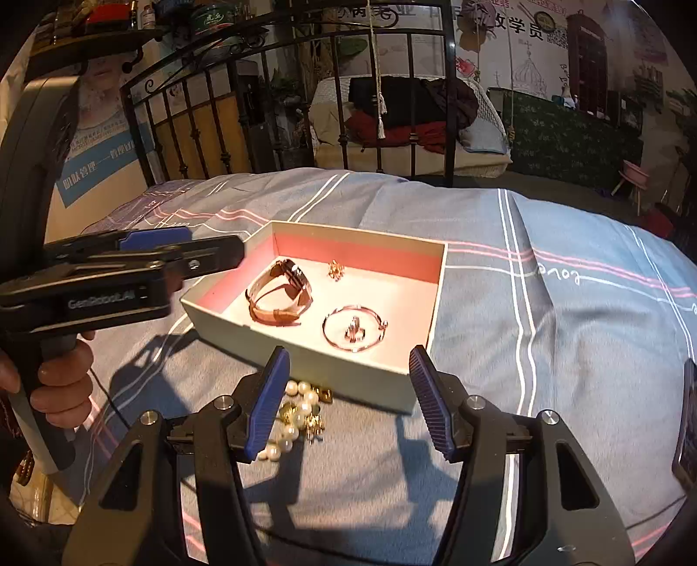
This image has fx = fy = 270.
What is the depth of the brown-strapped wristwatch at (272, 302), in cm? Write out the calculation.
Physical size ≈ 6.2 cm
Endpoints: (254, 319), (304, 274)
Size in pixels = √((304 − 254)² + (319 − 274)²) = 67 px
Distance from the camera = focal length × physical size ÷ size in pixels = 270 × 6.2 ÷ 67 = 25.0 cm
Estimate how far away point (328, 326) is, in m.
0.23
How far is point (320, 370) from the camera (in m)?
0.16
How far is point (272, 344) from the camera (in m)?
0.17
